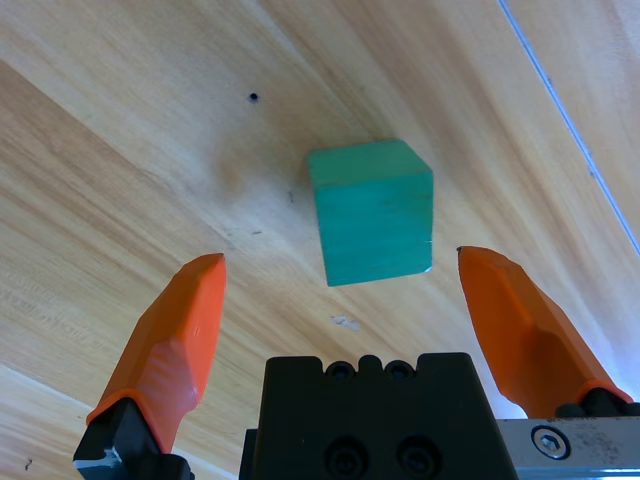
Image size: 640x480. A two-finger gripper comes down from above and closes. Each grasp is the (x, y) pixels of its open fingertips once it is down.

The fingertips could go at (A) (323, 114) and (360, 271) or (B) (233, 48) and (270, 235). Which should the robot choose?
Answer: A

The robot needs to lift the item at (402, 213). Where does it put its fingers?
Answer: [[287, 210], [435, 188]]

